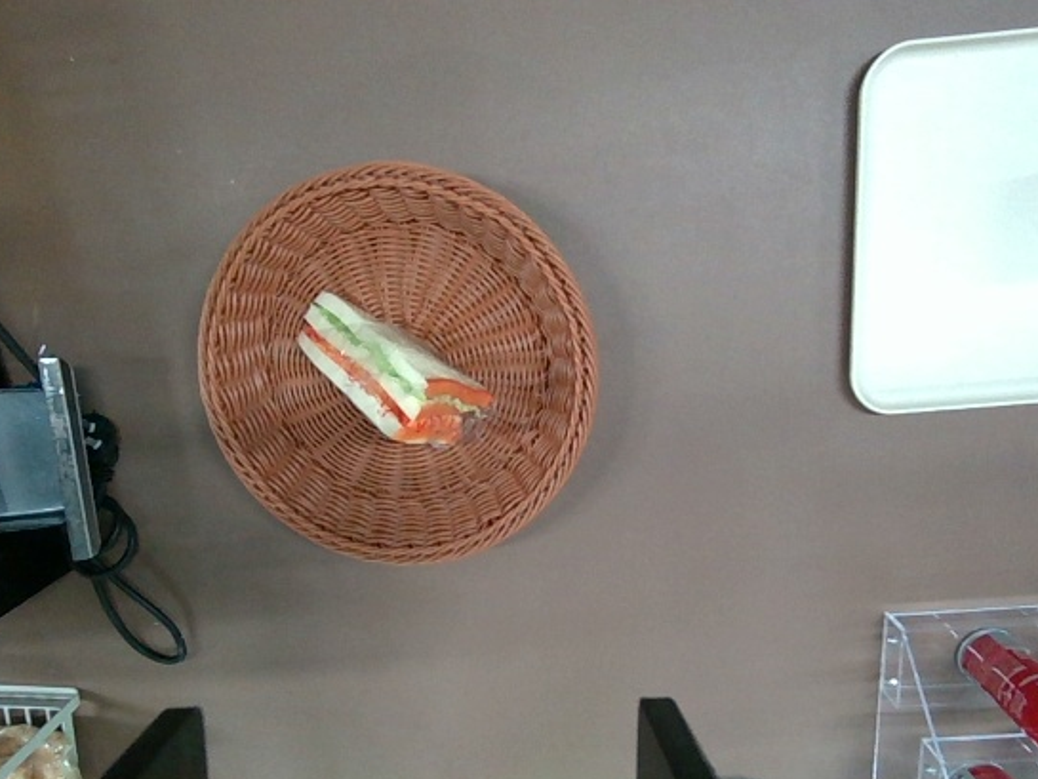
Query: Do you know how wide the reddish-brown wicker basket is?
Result: 28.9 cm.
Query: Tell me the distance between the camera and the reddish-brown wicker basket.
Result: 60.8 cm.
Query: Camera distance of the cream tray?
Result: 54.9 cm.
